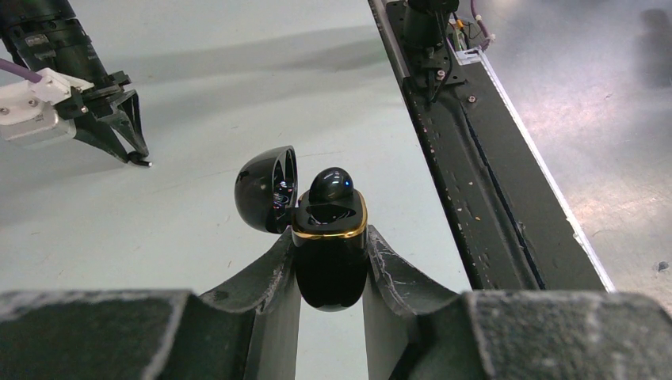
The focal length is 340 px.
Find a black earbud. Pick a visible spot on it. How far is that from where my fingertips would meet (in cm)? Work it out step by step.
Where the fingertips would meet: at (334, 234), depth ≈ 14.9 cm
Black earbud: at (332, 186), depth ≈ 10.8 cm
Ahead = object depth - fingertip depth = 10.8 - 14.9 = -4.1 cm
Right of the fingertips ≈ 0.0 cm
Down from the fingertips ≈ -2.0 cm
Total distance = √(ahead² + right² + down²) = √((-4.1)² + 0.0² + (-2.0)²) = 4.6 cm
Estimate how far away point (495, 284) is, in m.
0.341
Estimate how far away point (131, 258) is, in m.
0.370
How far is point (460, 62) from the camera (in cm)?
49.3
